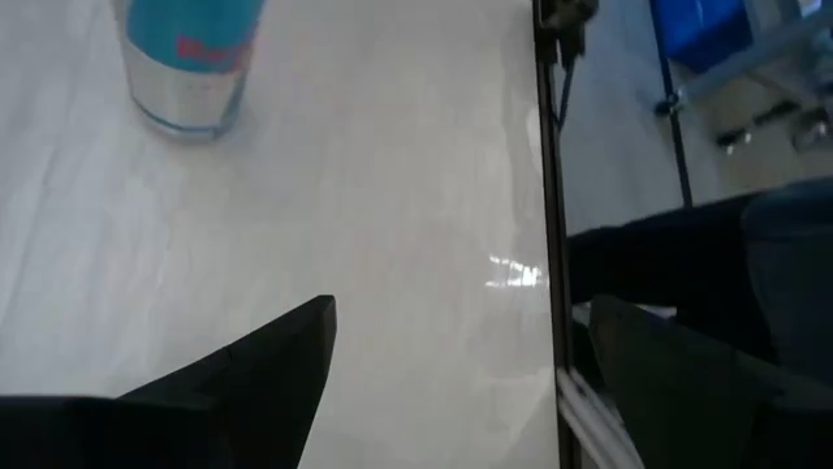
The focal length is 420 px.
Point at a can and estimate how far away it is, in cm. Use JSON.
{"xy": [186, 37], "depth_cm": 15.3}
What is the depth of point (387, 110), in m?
0.295
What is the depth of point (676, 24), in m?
2.305
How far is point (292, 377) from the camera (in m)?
0.081
